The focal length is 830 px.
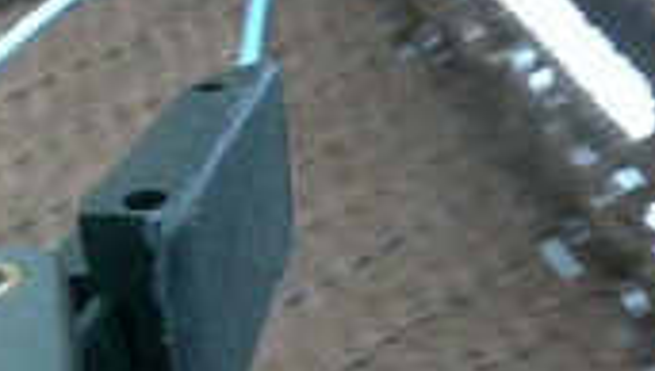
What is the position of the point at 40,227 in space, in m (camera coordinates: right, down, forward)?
(-0.090, 0.014, 0.290)

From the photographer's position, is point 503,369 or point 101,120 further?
point 101,120

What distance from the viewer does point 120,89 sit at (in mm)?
318

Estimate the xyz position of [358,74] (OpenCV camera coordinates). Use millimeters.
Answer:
(13, -41, 312)

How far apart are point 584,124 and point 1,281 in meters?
0.18

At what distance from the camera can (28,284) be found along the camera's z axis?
0.08 metres

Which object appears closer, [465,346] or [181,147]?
[181,147]

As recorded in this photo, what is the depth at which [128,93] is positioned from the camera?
1.040 feet

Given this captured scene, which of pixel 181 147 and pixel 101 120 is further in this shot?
pixel 101 120

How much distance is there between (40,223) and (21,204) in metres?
0.01

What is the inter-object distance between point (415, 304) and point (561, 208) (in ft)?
0.19

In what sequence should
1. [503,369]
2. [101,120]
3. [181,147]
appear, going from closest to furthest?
[181,147]
[503,369]
[101,120]

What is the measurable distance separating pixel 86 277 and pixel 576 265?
20.4 cm

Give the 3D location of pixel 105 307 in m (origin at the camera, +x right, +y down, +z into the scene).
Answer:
(-0.020, 0.011, 0.083)

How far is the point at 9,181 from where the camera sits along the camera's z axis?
301 mm

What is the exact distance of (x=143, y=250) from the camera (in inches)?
3.18

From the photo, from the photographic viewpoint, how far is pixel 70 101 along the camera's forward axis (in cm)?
31.7

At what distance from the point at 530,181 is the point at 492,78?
0.133 ft

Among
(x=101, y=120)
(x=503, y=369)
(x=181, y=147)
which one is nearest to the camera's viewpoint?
(x=181, y=147)

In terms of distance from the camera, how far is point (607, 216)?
0.23 m

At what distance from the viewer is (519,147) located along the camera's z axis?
0.932 ft

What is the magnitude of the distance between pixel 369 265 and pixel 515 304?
0.05 m

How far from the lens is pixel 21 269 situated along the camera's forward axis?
3.25 inches
